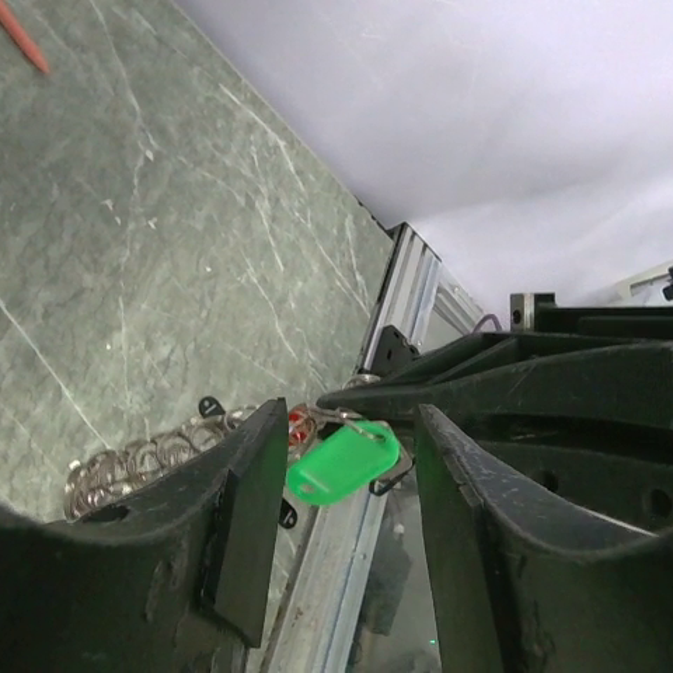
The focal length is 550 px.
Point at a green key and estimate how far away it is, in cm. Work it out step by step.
Pixel: (351, 459)
Endpoints: (296, 494), (392, 430)
Apparent size = √((392 - 296)² + (494 - 430)²) = 115 px
Physical size ≈ 4.2 cm
Depth = focal length · physical size / apparent size = 550 · 4.2 / 115 = 20.1 cm
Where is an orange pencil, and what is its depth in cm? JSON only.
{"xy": [27, 42], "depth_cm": 46.3}
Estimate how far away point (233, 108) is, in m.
0.64
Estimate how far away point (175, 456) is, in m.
0.46
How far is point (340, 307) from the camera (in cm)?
67.4
